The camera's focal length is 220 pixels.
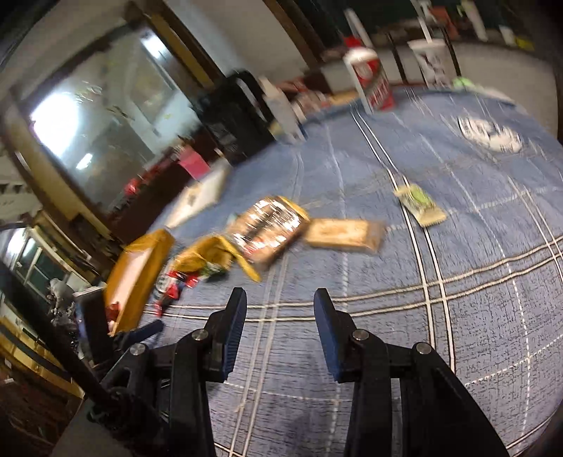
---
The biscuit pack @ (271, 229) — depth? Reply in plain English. From where the picture was taken, the biscuit pack @ (271, 229) is about 25.6 cm away.
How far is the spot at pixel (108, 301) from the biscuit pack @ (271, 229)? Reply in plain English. Taking depth into account, the spot at pixel (108, 301) and the biscuit pack @ (271, 229) are 50.7 cm apart.
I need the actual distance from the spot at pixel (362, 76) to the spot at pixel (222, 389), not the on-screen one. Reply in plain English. The vector from the spot at pixel (362, 76) to the spot at pixel (222, 389) has a length of 53.6 cm.
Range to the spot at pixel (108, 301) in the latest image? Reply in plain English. The spot at pixel (108, 301) in the latest image lies at roughly 42.5 cm from the camera.
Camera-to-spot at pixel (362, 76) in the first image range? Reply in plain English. The camera is separated from the spot at pixel (362, 76) in the first image by 31.6 cm.
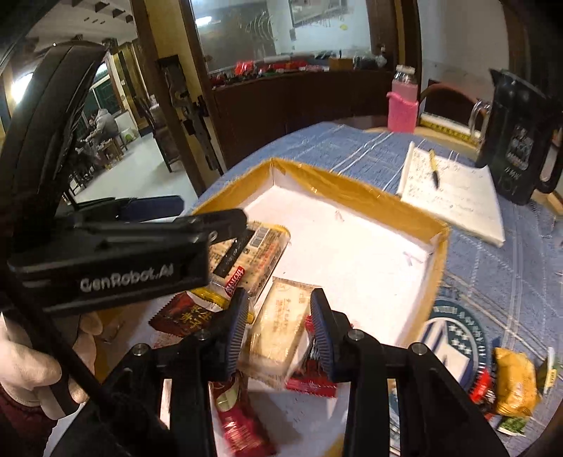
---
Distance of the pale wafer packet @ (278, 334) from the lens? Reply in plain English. The camera is separated from the pale wafer packet @ (278, 334) by 15.3 cm.
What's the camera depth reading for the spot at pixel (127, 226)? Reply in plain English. The distance from the camera to the spot at pixel (127, 226) is 6.9 cm.
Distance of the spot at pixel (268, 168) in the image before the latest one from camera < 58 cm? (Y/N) Y
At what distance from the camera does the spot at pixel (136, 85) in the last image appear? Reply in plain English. Relative to the camera, the spot at pixel (136, 85) in the last image sits at a depth of 290.8 cm.
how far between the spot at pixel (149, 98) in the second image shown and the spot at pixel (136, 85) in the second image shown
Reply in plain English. From the spot at pixel (149, 98) in the second image shown to the spot at pixel (136, 85) in the second image shown it is 58.7 cm.
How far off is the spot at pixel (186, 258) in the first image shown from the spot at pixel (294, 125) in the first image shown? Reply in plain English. As the crow flies, the spot at pixel (294, 125) in the first image shown to the spot at pixel (186, 258) in the first image shown is 35.6 cm.
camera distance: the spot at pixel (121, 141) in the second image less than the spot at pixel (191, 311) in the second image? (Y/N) N
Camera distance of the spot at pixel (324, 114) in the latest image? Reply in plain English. The camera sees the spot at pixel (324, 114) in the latest image at a depth of 113.9 cm.
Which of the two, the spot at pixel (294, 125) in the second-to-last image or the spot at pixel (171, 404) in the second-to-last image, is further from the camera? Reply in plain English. As for the spot at pixel (294, 125) in the second-to-last image and the spot at pixel (171, 404) in the second-to-last image, the farther away is the spot at pixel (294, 125) in the second-to-last image.
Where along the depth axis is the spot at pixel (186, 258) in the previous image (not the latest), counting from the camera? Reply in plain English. Seen from the camera, the spot at pixel (186, 258) in the previous image (not the latest) lies at a depth of 29.0 cm.
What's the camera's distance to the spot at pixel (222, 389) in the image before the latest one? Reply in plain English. The spot at pixel (222, 389) in the image before the latest one has a depth from the camera of 16.8 cm.
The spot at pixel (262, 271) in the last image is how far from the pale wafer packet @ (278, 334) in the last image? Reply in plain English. Between the pale wafer packet @ (278, 334) in the last image and the spot at pixel (262, 271) in the last image, the distance is 5.6 cm.
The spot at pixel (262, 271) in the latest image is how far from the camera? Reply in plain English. The distance between the camera and the spot at pixel (262, 271) in the latest image comes out to 18.6 cm.
